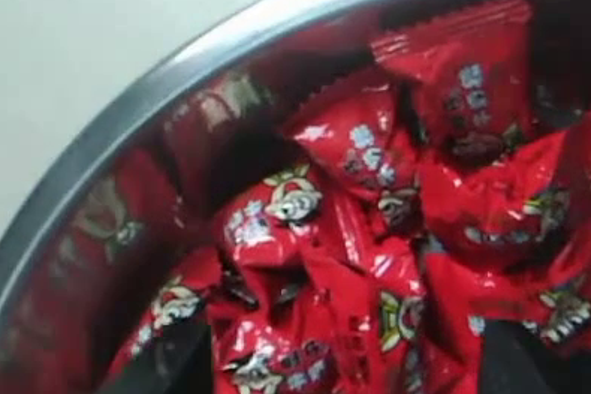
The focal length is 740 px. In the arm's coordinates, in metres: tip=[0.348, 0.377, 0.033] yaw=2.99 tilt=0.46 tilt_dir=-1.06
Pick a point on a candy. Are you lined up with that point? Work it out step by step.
Candy: at (463, 59)
Going straight down, the gripper lands at: (367, 353)
Gap right in the picture ~ 0.016 m
Gap up in the picture ~ 0.053 m
Picture right, in the arm's axes = (cos(yaw), sin(yaw)) = (cos(2.99), sin(2.99)) = (-0.989, 0.151)
Picture up, in the arm's axes = (-sin(yaw), cos(yaw)) = (-0.151, -0.989)
Move = gap right * picture right + gap up * picture up = 0.016 * (-0.989, 0.151) + 0.053 * (-0.151, -0.989) = (-0.024, -0.050) m
Goal = tip + move = (0.348, 0.377) + (-0.024, -0.050) = (0.324, 0.327) m
Distance to move = sqrt((-0.024)**2 + (-0.050)**2) = 0.055 m
Lined up (within 0.02 m)? 0.055 >= 0.02, so no
